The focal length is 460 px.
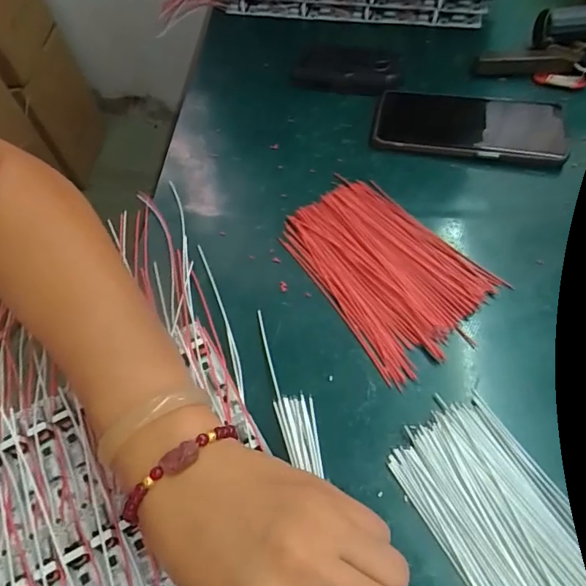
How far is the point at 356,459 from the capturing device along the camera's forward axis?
0.881ft

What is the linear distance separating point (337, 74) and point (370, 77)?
0.032 m

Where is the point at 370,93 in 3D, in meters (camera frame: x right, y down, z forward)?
(0.076, -0.196, 0.449)

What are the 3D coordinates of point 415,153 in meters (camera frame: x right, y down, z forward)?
(0.107, -0.122, 0.399)

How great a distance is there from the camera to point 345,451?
10.69 inches

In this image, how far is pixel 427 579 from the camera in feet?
0.774

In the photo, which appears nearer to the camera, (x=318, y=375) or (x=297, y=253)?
(x=318, y=375)

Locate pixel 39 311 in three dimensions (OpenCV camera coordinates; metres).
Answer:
(-0.148, 0.011, 0.267)

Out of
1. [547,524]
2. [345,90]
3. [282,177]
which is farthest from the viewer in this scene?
[345,90]

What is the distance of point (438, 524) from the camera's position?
0.248 meters

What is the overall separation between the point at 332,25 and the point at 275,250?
0.331m

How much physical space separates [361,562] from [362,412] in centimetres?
10.7

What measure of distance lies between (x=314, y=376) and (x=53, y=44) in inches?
58.11

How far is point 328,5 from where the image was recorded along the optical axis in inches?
20.34

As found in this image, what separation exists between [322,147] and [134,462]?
12.10 inches

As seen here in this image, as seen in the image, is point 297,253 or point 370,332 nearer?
point 370,332

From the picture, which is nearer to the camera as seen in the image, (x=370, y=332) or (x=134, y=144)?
(x=370, y=332)

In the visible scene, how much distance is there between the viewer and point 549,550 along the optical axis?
0.772ft

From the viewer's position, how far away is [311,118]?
44.0 cm

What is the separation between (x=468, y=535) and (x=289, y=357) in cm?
14.3

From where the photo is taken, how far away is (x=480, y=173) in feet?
1.279

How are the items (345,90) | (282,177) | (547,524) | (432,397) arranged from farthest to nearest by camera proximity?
1. (345,90)
2. (282,177)
3. (432,397)
4. (547,524)

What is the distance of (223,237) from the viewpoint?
0.361 m
